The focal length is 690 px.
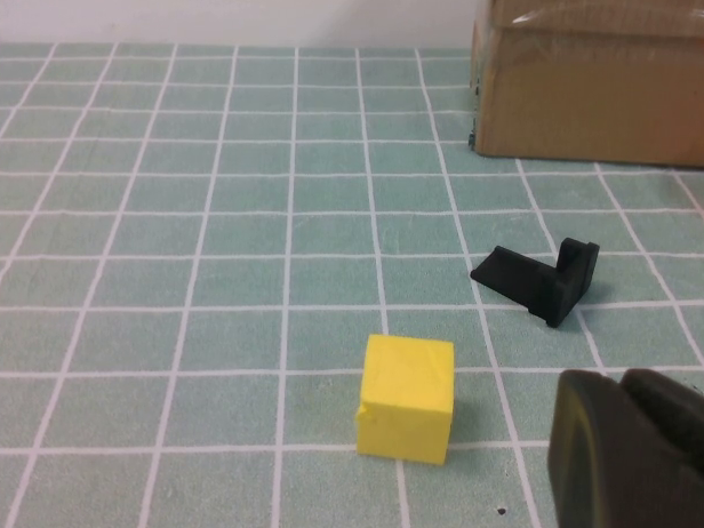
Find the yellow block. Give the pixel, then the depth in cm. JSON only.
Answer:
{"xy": [407, 398], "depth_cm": 25.4}

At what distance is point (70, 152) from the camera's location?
44.7cm

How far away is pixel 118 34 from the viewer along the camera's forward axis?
0.574 m

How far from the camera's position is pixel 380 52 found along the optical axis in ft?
1.866

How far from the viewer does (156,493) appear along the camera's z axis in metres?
0.262

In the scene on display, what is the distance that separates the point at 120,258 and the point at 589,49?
0.281m

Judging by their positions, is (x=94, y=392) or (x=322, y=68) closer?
(x=94, y=392)

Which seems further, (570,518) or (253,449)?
(253,449)

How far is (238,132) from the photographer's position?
1.541ft

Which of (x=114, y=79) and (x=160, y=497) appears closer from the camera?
(x=160, y=497)

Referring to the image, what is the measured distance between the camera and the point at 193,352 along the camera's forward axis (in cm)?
31.7

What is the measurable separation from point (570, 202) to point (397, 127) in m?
0.131

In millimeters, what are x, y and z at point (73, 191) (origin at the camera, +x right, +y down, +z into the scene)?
(-165, -43, 414)

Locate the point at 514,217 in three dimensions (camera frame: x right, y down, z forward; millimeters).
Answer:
(93, -27, 400)

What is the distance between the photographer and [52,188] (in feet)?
1.367

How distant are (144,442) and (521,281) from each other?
0.189m

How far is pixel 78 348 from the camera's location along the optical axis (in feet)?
1.045

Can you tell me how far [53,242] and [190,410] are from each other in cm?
14.6
